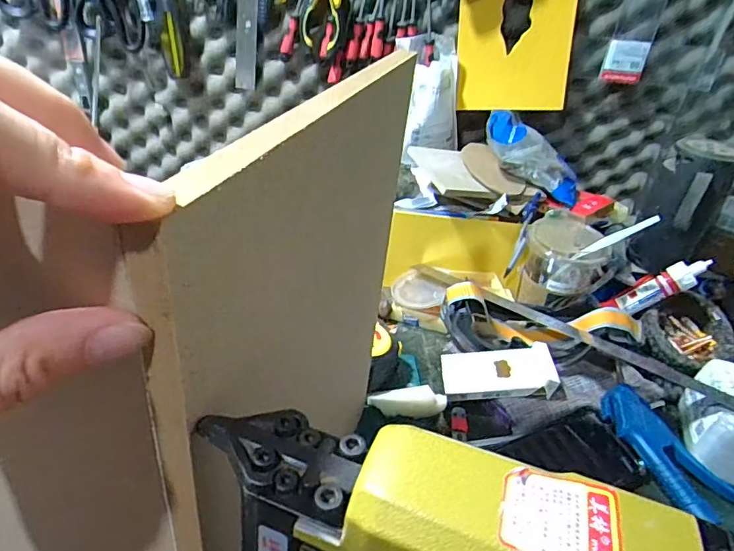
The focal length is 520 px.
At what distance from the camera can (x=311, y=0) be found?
63.1 centimetres

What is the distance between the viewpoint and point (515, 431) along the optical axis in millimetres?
503

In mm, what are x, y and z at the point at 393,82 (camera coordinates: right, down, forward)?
(18, -132, 355)

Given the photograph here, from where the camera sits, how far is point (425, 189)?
671 millimetres

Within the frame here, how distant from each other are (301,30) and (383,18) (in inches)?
4.12

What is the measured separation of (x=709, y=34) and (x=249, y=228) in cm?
62.4

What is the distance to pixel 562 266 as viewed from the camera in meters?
0.59

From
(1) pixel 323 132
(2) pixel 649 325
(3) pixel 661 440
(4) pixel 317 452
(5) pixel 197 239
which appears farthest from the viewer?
(2) pixel 649 325

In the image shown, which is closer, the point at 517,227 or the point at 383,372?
the point at 383,372

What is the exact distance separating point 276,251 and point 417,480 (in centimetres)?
31.5

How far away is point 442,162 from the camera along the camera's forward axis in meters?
0.61

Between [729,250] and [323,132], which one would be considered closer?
[323,132]

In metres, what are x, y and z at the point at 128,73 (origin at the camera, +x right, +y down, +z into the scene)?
(-0.320, -0.271, 0.694)

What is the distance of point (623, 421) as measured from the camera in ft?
1.65

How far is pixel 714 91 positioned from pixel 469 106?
1.059ft

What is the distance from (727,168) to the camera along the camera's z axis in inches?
21.44

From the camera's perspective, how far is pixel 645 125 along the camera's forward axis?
0.72 meters

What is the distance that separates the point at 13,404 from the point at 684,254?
648 millimetres

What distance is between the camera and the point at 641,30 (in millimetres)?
637

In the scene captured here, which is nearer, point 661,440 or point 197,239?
point 197,239

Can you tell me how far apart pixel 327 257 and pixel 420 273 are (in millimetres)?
248

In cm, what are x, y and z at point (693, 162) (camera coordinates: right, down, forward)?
(34.5, -12.0, 54.6)

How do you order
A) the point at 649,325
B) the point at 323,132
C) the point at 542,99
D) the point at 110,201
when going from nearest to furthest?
the point at 110,201
the point at 323,132
the point at 649,325
the point at 542,99
